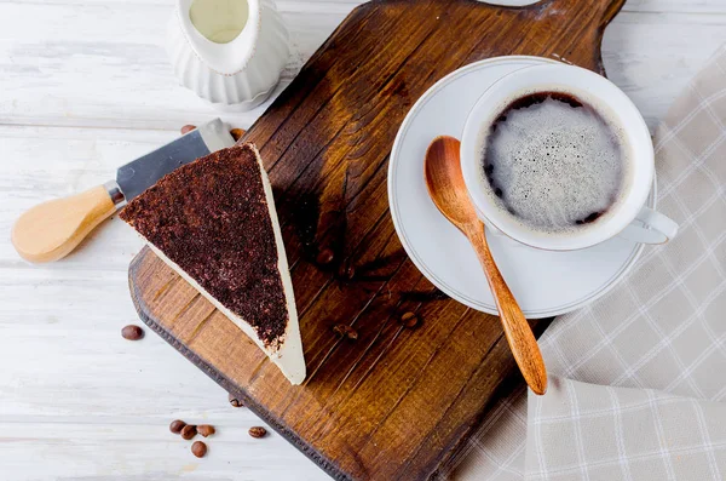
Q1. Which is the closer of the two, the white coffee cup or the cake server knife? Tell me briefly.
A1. The white coffee cup, by the look of it.

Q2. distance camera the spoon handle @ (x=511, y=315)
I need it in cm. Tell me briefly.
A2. About 53.3 cm from the camera.

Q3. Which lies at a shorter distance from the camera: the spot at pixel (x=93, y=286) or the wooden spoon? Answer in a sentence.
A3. The wooden spoon is closer to the camera.

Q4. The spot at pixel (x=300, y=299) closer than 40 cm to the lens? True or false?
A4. False

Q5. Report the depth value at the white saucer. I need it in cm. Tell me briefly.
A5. Somewhere near 55.6 cm.

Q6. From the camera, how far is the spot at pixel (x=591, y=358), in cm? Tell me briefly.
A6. Estimated at 59.6 cm.

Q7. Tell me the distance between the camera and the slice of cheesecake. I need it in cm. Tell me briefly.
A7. 57.0 cm, roughly.

